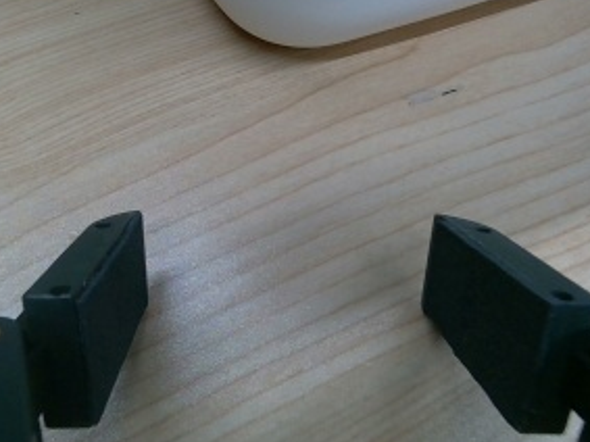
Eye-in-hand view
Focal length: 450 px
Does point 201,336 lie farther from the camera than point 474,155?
no
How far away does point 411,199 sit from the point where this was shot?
12.6 cm
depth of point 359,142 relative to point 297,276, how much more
2.2 cm
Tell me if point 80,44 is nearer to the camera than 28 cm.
yes
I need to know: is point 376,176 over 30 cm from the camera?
no
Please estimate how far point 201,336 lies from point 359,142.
7.1 cm
